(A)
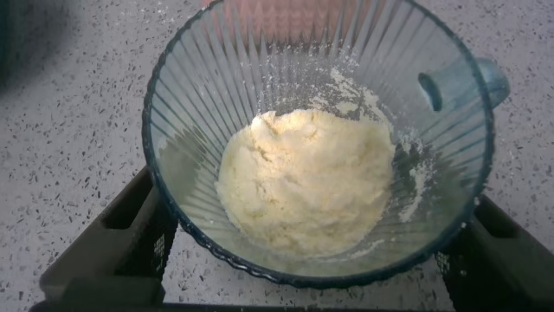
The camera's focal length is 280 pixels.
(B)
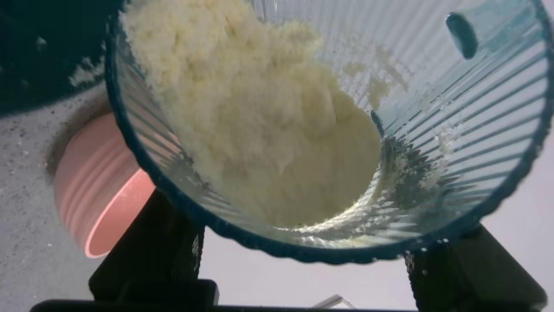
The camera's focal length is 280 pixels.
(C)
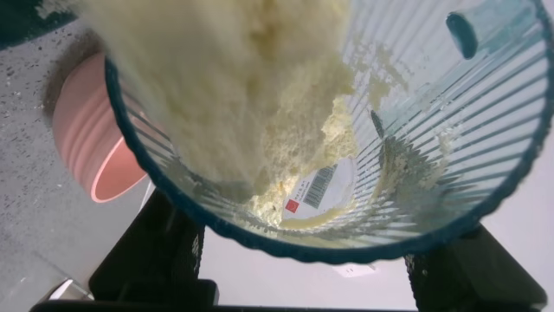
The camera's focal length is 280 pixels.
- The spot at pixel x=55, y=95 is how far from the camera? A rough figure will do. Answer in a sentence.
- That's 21 cm.
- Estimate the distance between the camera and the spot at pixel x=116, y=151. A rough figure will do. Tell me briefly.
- 27 cm from the camera.
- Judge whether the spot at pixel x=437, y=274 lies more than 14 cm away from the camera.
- No
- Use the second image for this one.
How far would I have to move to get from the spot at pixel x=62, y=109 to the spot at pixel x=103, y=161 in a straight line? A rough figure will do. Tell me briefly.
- Roughly 5 cm in a straight line.
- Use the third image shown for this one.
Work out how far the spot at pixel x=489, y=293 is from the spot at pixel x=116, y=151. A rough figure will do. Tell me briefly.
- Estimated: 29 cm.
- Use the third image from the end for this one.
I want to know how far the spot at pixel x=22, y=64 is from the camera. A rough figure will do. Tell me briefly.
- Around 21 cm.
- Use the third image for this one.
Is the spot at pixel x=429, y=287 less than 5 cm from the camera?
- No
